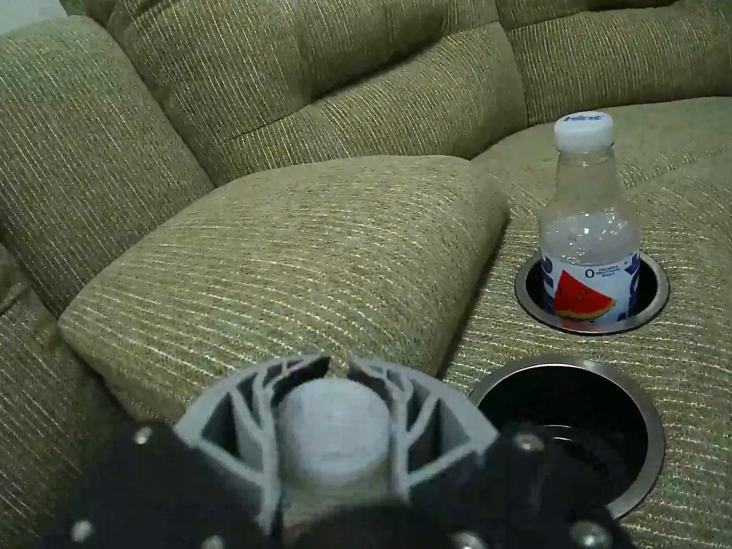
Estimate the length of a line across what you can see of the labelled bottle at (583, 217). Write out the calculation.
Physical size ≈ 6.2 cm
Opposite edges: (539, 218), (636, 216)
Apparent size = √((636 - 539)² + (218 - 216)²) = 97 px
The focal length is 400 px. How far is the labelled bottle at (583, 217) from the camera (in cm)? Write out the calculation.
Distance = focal length · physical size / apparent size = 400 · 6.2 / 97 = 25.6 cm
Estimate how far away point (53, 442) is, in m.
0.313
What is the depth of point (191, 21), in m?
0.505
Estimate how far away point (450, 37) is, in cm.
68.8
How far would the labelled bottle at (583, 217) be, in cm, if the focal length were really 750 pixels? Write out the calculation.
Distance = focal length · physical size / apparent size = 750 · 6.2 / 97 = 47.9 cm
